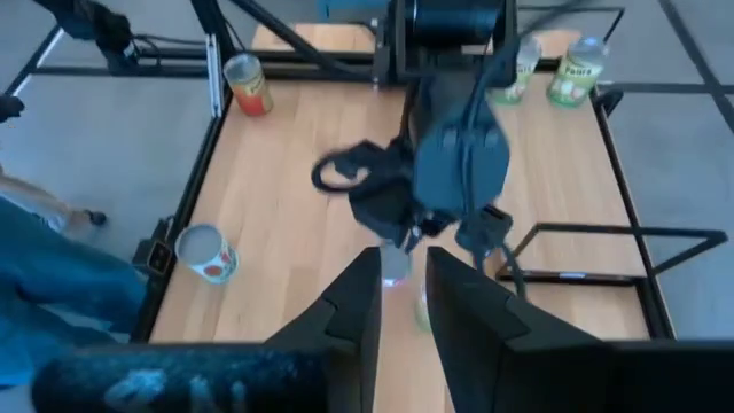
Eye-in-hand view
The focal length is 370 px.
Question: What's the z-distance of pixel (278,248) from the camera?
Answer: Around 607 millimetres.

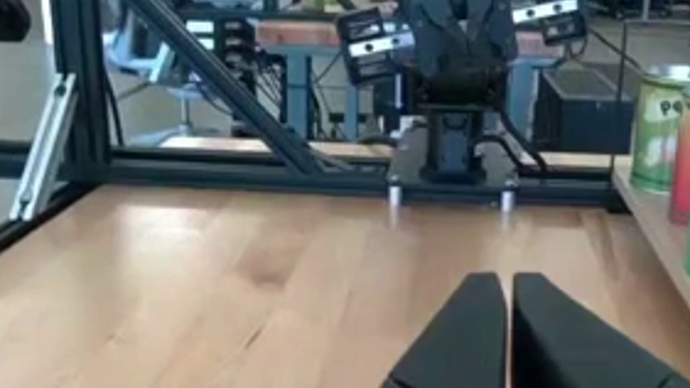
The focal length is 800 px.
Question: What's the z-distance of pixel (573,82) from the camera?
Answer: Around 3017 millimetres.

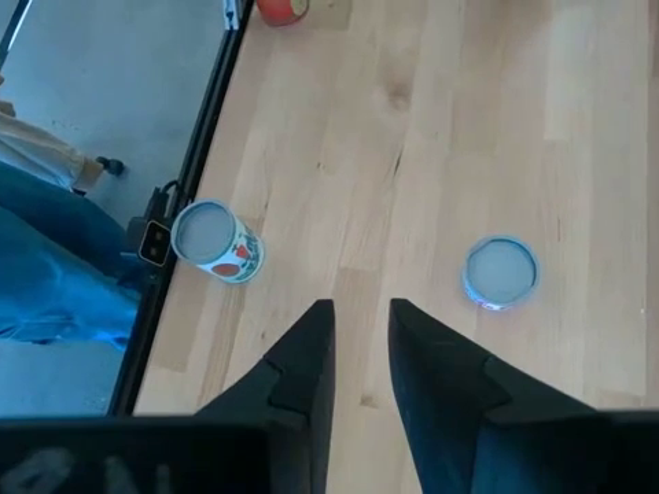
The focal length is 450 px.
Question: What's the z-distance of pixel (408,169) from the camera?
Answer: Around 486 millimetres.

